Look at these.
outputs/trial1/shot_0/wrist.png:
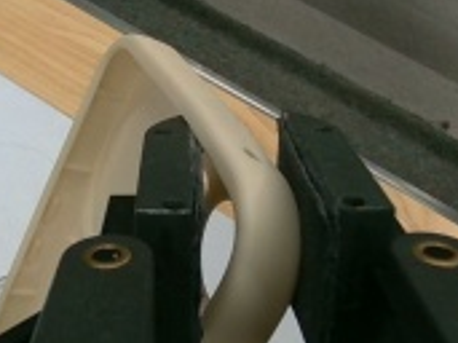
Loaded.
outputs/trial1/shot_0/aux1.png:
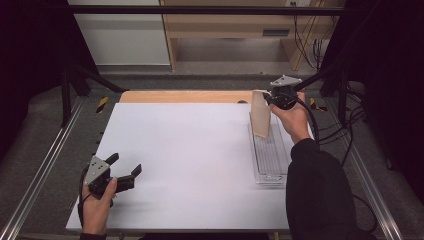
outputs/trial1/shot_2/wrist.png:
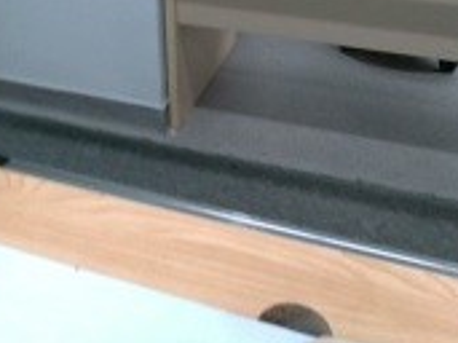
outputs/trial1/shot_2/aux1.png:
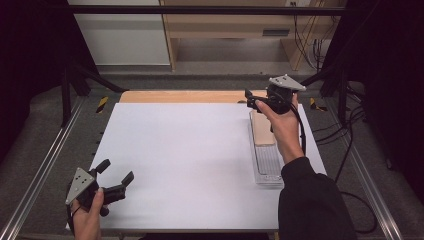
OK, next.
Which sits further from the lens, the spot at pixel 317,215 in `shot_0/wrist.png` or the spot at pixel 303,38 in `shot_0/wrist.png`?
spot at pixel 303,38 in `shot_0/wrist.png`

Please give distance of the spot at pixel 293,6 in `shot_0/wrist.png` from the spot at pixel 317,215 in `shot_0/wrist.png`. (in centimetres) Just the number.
152

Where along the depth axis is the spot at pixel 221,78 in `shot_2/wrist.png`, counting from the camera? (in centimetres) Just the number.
190

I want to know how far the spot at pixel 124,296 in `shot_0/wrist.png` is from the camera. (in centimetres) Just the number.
6

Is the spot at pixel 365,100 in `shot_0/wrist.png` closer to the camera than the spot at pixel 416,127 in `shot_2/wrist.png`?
yes

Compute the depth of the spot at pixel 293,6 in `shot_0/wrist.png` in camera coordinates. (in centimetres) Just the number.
153

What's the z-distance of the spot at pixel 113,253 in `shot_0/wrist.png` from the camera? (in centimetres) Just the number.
7

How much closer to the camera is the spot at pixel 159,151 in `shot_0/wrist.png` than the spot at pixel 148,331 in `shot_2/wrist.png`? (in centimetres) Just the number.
27

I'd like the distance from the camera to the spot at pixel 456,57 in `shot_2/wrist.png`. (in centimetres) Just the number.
131

